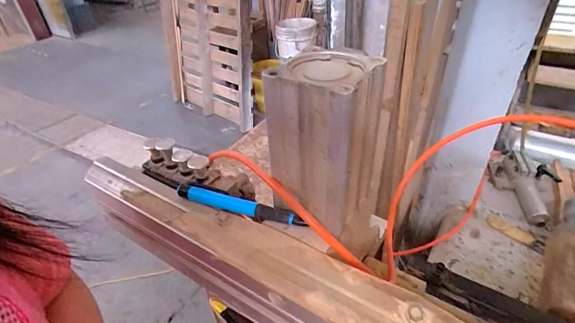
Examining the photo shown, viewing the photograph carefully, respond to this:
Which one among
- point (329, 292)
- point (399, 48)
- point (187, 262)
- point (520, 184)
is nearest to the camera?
point (329, 292)

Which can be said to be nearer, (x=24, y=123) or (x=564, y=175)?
(x=564, y=175)

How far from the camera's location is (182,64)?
214.3 cm

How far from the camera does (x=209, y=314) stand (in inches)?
56.32

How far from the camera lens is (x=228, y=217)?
0.282 meters

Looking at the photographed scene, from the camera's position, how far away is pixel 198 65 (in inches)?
81.64

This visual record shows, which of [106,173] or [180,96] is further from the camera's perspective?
[180,96]

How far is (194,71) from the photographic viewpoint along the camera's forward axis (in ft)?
7.129

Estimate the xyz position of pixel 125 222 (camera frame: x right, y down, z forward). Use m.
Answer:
(-0.165, 0.062, 0.349)

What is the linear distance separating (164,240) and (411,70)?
1.500ft

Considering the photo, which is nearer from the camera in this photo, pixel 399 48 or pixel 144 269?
pixel 399 48

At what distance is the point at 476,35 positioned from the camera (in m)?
0.617

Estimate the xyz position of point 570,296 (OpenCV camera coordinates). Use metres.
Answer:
(0.353, 0.169, 0.426)

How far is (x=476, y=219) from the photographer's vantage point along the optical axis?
752 mm

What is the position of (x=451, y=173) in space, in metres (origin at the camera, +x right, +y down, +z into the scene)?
(0.372, 0.026, 0.775)

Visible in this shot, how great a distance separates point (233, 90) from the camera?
2274 mm

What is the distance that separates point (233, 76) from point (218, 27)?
15.03 inches

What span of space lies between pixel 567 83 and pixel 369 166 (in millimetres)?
2718

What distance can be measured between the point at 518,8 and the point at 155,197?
0.600 metres

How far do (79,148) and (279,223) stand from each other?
218.6 cm

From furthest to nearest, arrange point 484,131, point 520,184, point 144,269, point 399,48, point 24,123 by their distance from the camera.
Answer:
point 24,123
point 144,269
point 520,184
point 484,131
point 399,48

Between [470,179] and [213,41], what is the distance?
1.779 metres

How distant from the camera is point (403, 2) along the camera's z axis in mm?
465
